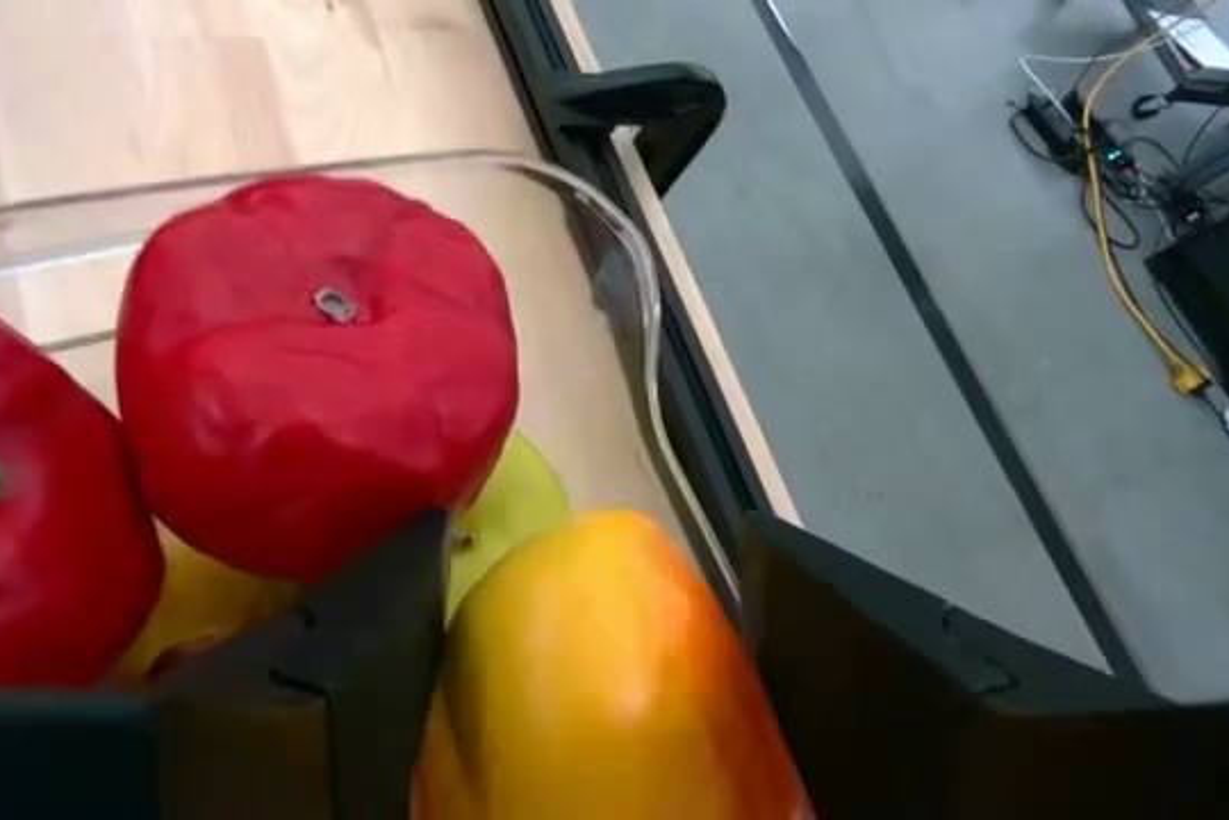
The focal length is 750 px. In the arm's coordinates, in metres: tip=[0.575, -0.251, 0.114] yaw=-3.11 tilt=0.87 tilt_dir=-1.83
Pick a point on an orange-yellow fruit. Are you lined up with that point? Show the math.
Orange-yellow fruit: pixel (592, 670)
Spot straight below the gripper: (595, 540)
Offset right in the picture ≈ -0.007 m
Offset up in the picture ≈ -0.020 m
Picture right, in the arm's axes = (cos(yaw), sin(yaw)) = (cos(-3.11), sin(-3.11)) = (-1.000, -0.032)
Picture up, in the arm's axes = (-sin(yaw), cos(yaw)) = (0.032, -1.000)
Move = offset right × picture right + offset up × picture up = -0.007 × (-1.000, -0.032) + (-0.020) × (0.032, -1.000) = (0.006, 0.020) m
Goal = tip + move = (0.575, -0.251) + (0.006, 0.020) = (0.581, -0.231) m
Length of the move = √(0.006² + 0.020²) = 0.021 m
Lined up (within 0.02 m)? 0.021 ≥ 0.02, so no
